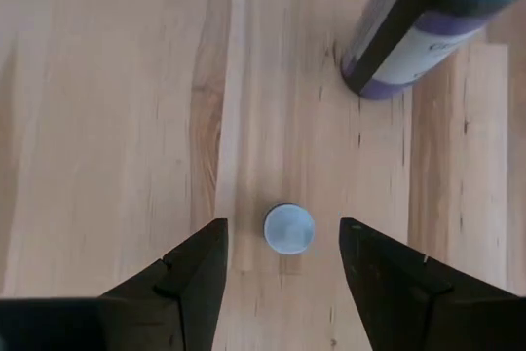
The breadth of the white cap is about 0.7 inches.
